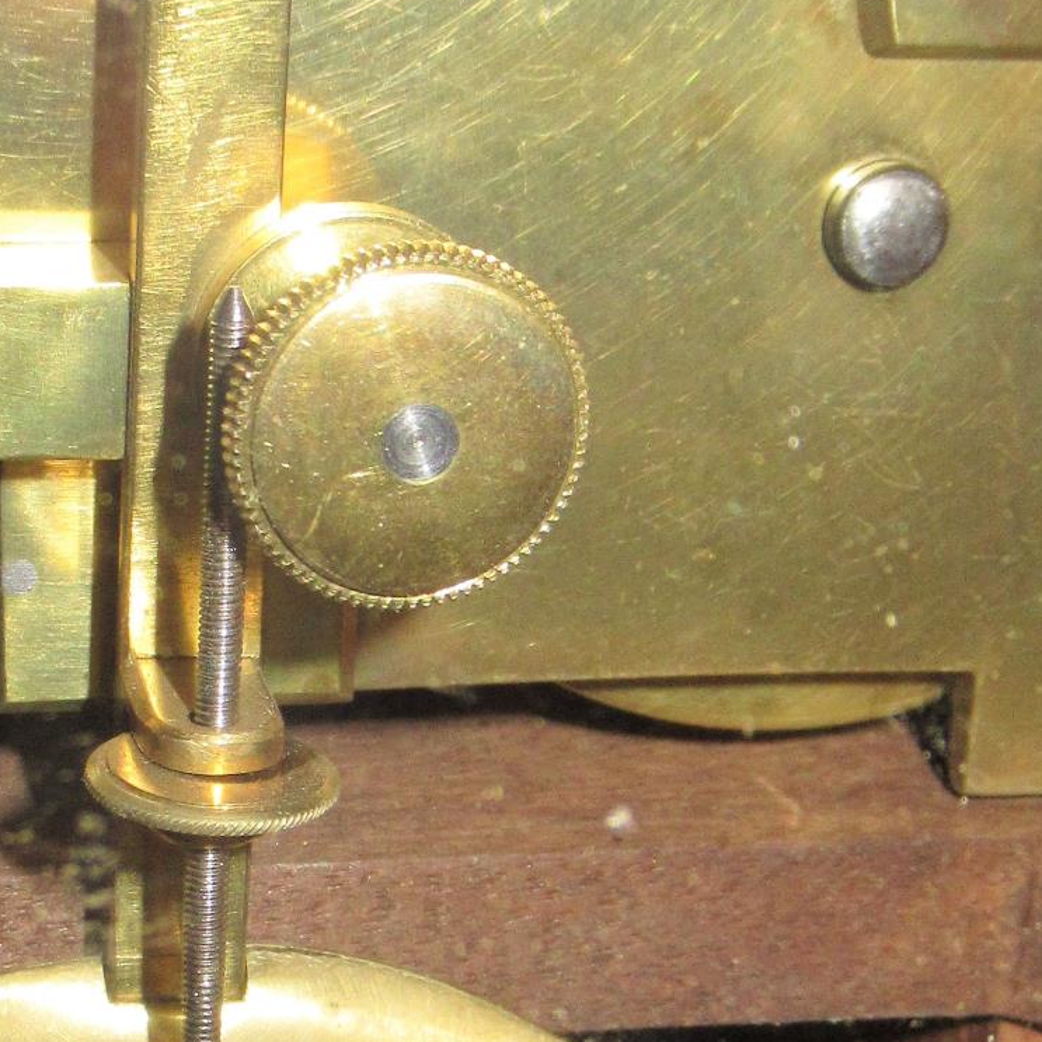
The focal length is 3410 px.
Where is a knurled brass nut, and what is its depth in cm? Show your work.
Location: (406, 422)
Edge pixels: (279, 567), (532, 282)
Apparent size = √((532 - 279)² + (567 - 282)²) = 381 px
Real size ≈ 1.8 cm
Distance from the camera = focal length · real size / apparent size = 3410 · 1.8 / 381 = 16.1 cm
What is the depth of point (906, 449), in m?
0.203
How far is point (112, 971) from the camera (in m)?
0.194
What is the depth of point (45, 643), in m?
0.194
